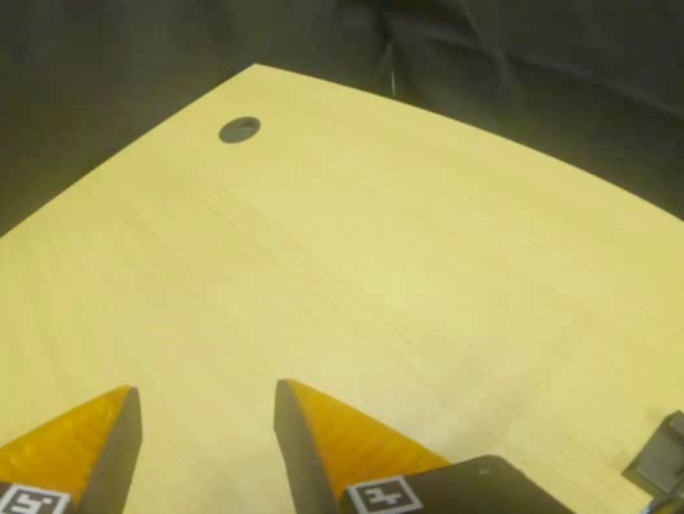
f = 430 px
The photo places the surface at (41, 244) at a depth of 42.4 centimetres.
The camera is separated from the surface at (120, 342) by 30.5 centimetres.
The Euclidean distance from the surface at (14, 362) to the surface at (382, 326) measures 31.9 centimetres.
